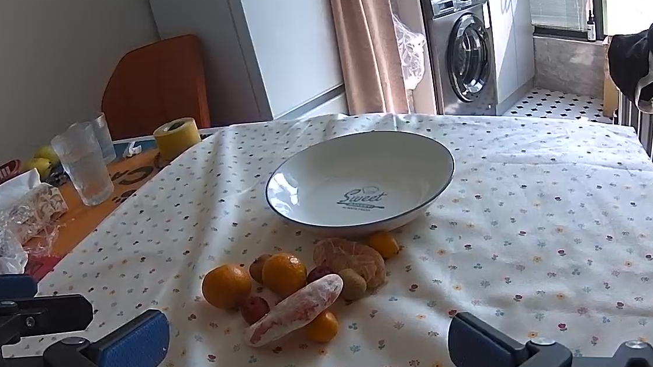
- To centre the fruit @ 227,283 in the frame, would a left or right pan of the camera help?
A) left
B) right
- A
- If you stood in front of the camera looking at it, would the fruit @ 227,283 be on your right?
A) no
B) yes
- B
